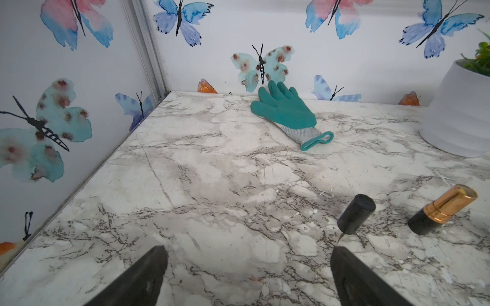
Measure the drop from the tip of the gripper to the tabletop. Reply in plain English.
I'd estimate 3.4 inches.
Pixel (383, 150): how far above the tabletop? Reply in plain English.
Its height is 0.0 inches.
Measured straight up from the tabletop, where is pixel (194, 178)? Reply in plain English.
It's 0.0 inches up.
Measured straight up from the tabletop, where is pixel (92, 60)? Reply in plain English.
Its height is 3.8 inches.
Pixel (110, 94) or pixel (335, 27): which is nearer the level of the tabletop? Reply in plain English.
Pixel (110, 94) is lower.
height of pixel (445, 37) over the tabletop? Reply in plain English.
Its height is 4.8 inches.
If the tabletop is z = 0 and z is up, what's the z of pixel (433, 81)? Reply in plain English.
Its height is 1.6 inches.
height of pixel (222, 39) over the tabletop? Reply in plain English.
It's 4.1 inches up.
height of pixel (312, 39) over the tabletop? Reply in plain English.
Its height is 4.3 inches.
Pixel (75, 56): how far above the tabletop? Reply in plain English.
Its height is 4.2 inches.
